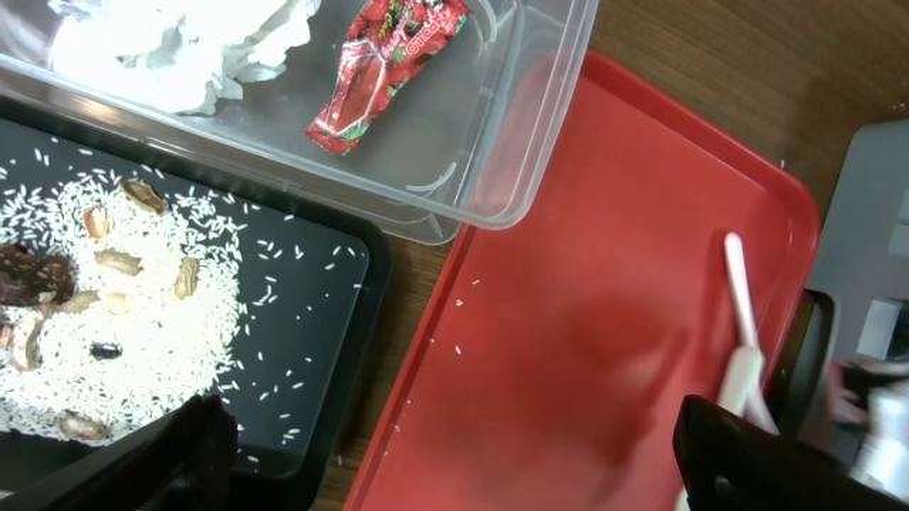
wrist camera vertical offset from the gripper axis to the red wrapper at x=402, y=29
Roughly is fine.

Should be 0.07 m up.

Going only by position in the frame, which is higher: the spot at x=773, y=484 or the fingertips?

In the frame, the fingertips appear higher than the spot at x=773, y=484.

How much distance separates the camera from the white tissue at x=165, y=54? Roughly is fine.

The camera is 0.25 m from the white tissue at x=165, y=54.

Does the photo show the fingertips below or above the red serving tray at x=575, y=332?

In the photo, the fingertips are below the red serving tray at x=575, y=332.

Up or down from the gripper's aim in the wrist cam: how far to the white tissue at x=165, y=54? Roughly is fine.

Shift 0.06 m up to line up.

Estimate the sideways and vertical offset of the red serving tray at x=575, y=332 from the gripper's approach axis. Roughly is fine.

The sideways and vertical offset from the gripper's axis to the red serving tray at x=575, y=332 is 0.09 m right and 0.13 m down.

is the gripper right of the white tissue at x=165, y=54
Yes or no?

yes

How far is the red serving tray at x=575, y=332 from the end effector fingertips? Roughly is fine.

Around 0.27 m, I'd say.

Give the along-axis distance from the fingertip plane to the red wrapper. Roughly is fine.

The red wrapper: 0.25 m.

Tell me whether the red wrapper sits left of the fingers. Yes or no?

yes

